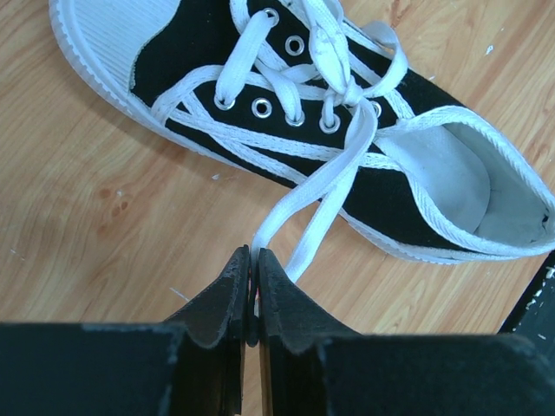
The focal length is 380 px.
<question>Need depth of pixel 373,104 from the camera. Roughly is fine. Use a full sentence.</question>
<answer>Pixel 373,104 lies at roughly 0.15 meters from the camera.</answer>
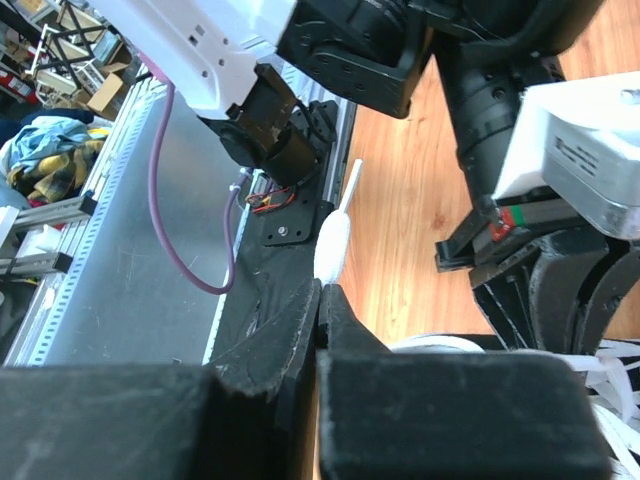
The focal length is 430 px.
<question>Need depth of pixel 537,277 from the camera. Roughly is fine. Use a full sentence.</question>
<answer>Pixel 537,277 lies at roughly 0.16 meters from the camera.</answer>
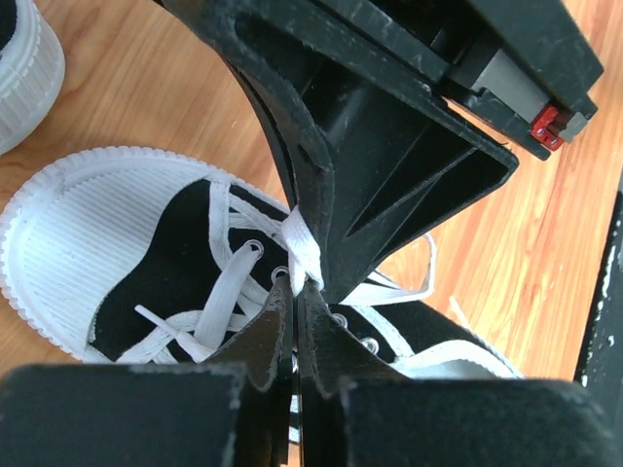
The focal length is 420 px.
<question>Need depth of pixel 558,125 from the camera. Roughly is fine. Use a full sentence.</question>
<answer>Pixel 558,125 lies at roughly 0.10 meters from the camera.</answer>
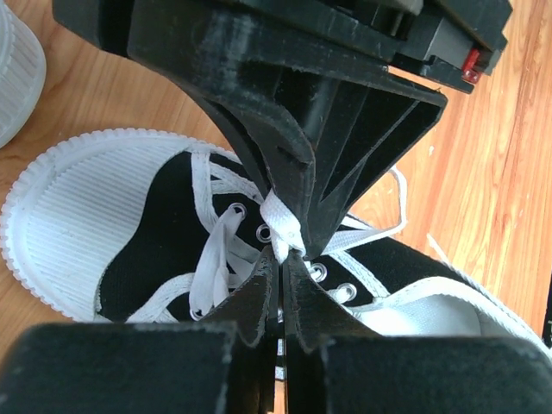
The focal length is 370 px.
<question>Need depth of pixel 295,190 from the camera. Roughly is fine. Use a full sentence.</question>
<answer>Pixel 295,190 lies at roughly 0.11 meters from the camera.</answer>
